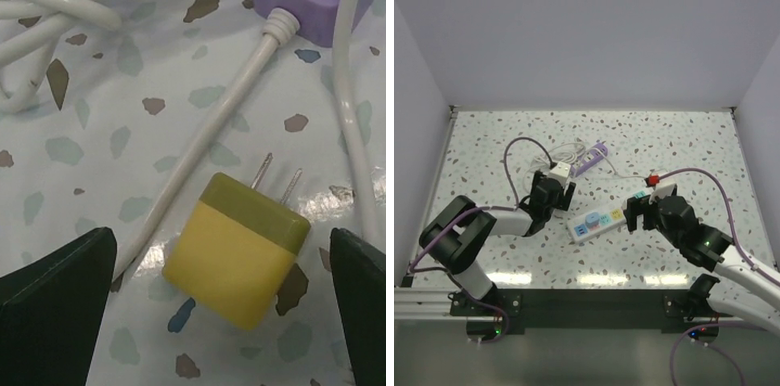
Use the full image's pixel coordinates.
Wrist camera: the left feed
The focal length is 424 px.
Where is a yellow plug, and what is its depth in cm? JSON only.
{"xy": [235, 250], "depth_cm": 14.9}
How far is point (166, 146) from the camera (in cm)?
18.9
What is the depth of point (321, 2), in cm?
15.9
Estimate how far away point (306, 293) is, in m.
0.166
